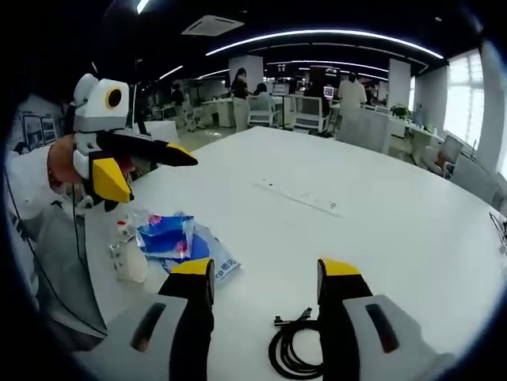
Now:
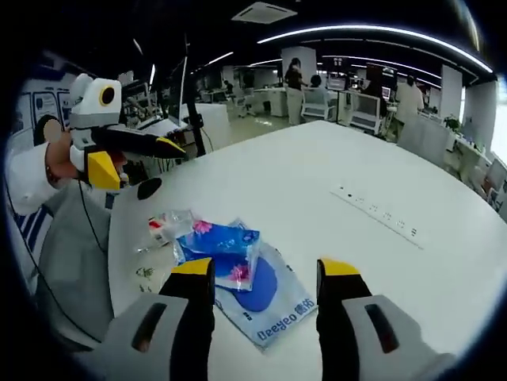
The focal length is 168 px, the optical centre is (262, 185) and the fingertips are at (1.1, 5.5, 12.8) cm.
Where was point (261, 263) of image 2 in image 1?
[196, 238]
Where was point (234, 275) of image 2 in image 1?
[178, 248]
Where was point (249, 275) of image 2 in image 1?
[187, 247]
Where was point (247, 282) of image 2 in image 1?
[186, 252]
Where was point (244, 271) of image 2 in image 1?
[184, 245]
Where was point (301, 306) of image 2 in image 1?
[226, 264]
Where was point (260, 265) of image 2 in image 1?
[195, 240]
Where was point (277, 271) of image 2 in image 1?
[208, 242]
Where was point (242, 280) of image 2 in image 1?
[184, 251]
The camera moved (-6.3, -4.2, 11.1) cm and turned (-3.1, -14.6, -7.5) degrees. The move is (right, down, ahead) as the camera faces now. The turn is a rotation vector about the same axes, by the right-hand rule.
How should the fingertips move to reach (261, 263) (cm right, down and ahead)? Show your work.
Same point in image 1: (196, 238)
Lens distortion: small
Corrected for the turn = (196, 238) rotated by (3.1, 14.6, 7.5) degrees = (237, 219)
Disparity in y = 219 − 263 = -44 px
Pixels from centre = 219 − 185 = 34 px
Depth = (focal length × move down − pixels from centre × move ahead) ÷ disparity = (168 × (-4.2) − 34 × 11.1) ÷ (-44) = (-705.6 − 377.4) ÷ (-44) = -1083 ÷ (-44) = 24.6 cm
Right of the camera ≈ -0.2 cm
Down from the camera ≈ 12.2 cm
From the fingertips = (right, down, depth) − fingertips = (-0.2, 12.2, 24.6) − (1.1, 5.5, 12.8) = (-1.3, 6.7, 11.8) cm
Would closing now pinch that exact spot? no
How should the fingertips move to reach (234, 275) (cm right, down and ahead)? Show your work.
Same point in image 1: (178, 248)
Lens distortion: large, but it mostly cancels out here
Corrected for the turn = (178, 248) rotated by (3.1, 14.6, 7.5) degrees = (221, 225)
Disparity in y = 225 − 275 = -50 px
Pixels from centre = 225 − 185 = 40 px
Depth = (focal length × move down − pixels from centre × move ahead) ÷ disparity = (168 × (-4.2) − 40 × 11.1) ÷ (-50) = (-705.6 − 444) ÷ (-50) = -1149.6 ÷ (-50) = 23.0 cm
Right of the camera ≈ -4.3 cm
Down from the camera ≈ 13.8 cm
From the fingertips = (right, down, depth) − fingertips = (-4.3, 13.8, 23.0) − (1.1, 5.5, 12.8) = (-5.4, 8.3, 10.2) cm
Would closing now pinch that exact spot? no
